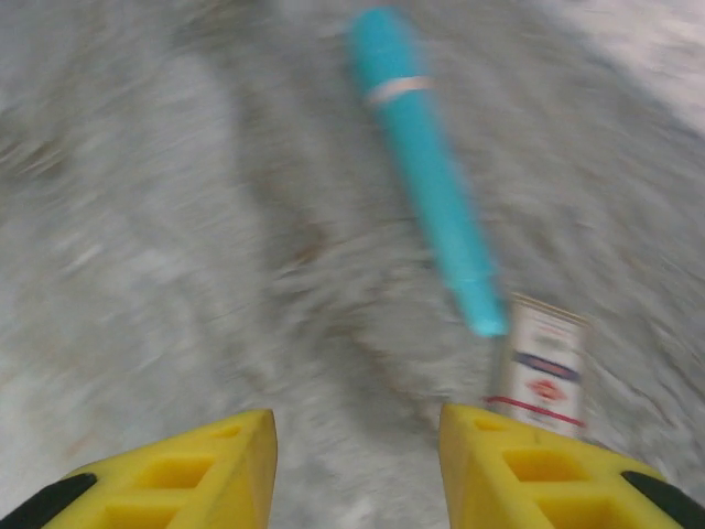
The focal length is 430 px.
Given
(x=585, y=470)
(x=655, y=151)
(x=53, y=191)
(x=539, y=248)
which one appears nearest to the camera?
(x=585, y=470)

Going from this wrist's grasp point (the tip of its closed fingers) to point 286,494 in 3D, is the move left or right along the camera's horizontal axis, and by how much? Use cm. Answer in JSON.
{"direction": "left", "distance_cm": 3.5}

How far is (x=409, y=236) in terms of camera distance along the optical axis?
28.9cm

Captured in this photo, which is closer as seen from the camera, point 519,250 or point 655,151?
point 519,250

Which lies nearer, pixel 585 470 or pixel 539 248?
pixel 585 470

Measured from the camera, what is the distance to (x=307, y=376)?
239mm

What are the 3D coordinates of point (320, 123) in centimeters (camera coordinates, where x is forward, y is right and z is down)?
(29.8, -2.4, -9.8)

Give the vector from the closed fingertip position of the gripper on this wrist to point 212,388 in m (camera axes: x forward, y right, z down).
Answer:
(0.129, -0.075, 0.029)

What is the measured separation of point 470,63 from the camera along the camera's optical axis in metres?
0.367

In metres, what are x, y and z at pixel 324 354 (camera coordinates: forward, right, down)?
(0.246, -0.017, 0.051)

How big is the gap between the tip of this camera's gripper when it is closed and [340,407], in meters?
0.152

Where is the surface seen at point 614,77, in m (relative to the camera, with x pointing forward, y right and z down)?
(0.425, 0.260, -0.187)

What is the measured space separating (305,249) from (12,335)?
0.502ft

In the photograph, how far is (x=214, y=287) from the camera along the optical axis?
240 mm

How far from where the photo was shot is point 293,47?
314mm

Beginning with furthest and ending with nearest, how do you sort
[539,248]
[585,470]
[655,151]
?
[655,151] > [539,248] > [585,470]

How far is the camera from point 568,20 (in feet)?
1.415

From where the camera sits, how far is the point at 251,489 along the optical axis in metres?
0.075

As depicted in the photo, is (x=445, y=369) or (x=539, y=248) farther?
(x=539, y=248)

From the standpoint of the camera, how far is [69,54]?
0.260 m

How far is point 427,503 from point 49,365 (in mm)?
207

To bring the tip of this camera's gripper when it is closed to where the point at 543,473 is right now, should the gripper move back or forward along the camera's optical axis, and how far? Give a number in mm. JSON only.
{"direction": "back", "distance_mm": 21}

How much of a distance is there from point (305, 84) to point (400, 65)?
6.9 centimetres

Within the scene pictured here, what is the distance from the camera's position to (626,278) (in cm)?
33.7

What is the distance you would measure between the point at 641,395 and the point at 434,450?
16.9cm

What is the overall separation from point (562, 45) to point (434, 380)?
14.17 inches

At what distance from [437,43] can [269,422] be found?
0.362m
